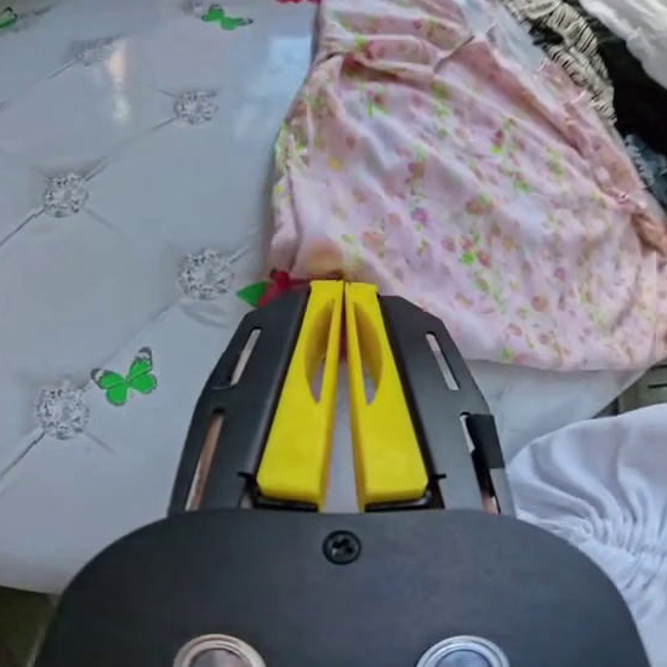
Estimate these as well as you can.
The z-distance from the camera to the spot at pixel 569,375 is 36.6 cm.
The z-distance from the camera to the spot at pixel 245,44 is 28.0 cm.
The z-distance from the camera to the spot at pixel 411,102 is 34.2 cm.
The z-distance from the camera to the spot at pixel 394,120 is 32.0 cm.
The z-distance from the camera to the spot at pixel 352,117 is 29.8 cm.
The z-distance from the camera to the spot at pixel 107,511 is 19.3 cm.
